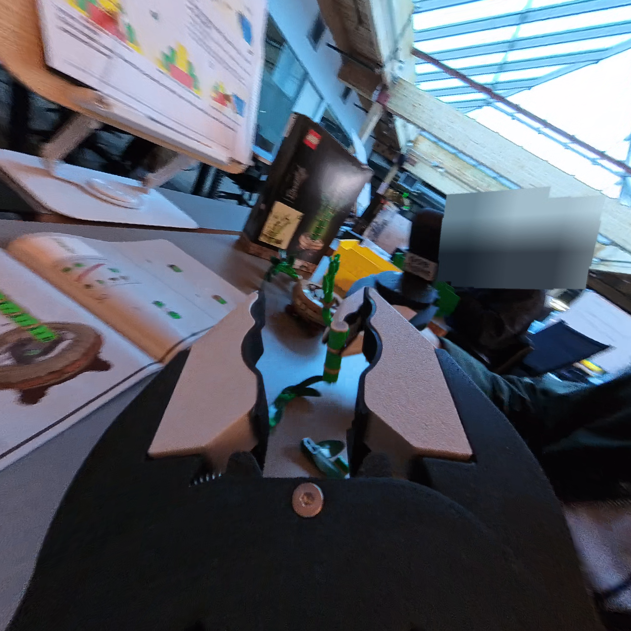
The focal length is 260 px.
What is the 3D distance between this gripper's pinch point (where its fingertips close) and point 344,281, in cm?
54.1

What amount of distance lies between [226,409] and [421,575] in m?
0.053

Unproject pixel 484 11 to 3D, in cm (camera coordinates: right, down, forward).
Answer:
(271.2, -488.3, 424.6)

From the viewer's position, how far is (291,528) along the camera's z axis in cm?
4.7

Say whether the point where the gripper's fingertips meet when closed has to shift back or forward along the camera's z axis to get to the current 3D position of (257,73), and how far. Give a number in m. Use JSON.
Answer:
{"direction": "forward", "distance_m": 0.294}

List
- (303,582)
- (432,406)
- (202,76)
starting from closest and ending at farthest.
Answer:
(303,582) < (432,406) < (202,76)

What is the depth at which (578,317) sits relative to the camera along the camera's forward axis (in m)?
3.127

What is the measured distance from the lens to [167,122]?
13.27 inches

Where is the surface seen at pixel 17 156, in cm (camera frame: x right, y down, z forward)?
(-40.2, -21.4, 35.7)

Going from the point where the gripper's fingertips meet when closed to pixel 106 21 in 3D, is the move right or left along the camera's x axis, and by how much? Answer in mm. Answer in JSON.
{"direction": "left", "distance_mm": 206}

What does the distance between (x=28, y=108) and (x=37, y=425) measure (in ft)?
6.576

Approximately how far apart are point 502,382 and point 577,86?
7135mm

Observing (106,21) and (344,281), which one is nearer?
(106,21)

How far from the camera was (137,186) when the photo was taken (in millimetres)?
486

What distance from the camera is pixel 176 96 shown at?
0.341m

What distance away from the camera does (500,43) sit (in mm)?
4566

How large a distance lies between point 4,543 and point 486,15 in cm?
712.9

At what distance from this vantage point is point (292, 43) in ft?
14.781

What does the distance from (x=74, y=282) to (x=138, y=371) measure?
10.9cm

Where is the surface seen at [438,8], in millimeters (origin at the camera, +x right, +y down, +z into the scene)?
(2062, -5132, 4424)

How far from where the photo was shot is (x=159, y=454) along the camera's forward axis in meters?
0.062

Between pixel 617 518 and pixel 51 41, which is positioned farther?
pixel 617 518

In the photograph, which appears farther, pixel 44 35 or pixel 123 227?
pixel 123 227

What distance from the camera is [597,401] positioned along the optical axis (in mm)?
336

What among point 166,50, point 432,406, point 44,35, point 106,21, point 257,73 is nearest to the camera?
point 432,406

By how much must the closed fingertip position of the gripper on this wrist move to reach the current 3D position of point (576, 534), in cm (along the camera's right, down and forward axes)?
(28.3, 25.1, 13.4)

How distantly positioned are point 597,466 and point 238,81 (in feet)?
2.291
